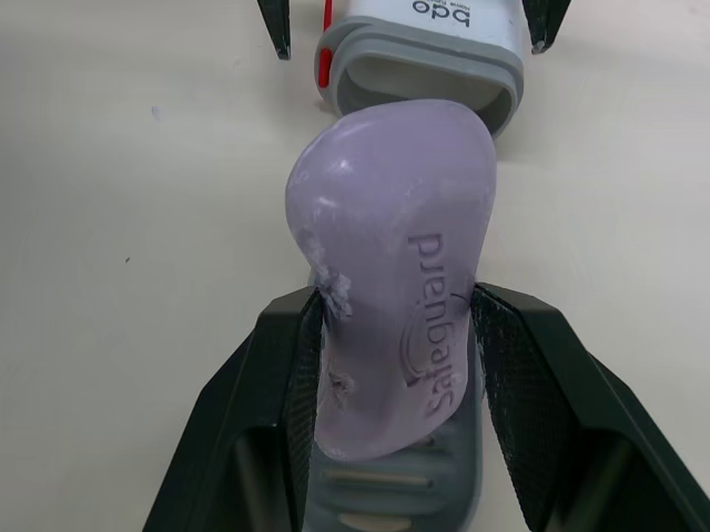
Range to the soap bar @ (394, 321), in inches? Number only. 3.4
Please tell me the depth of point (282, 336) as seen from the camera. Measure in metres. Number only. 0.070
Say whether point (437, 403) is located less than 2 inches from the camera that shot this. nope
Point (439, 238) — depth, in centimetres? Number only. 8.7
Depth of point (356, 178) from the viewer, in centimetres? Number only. 8.3
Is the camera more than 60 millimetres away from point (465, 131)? yep
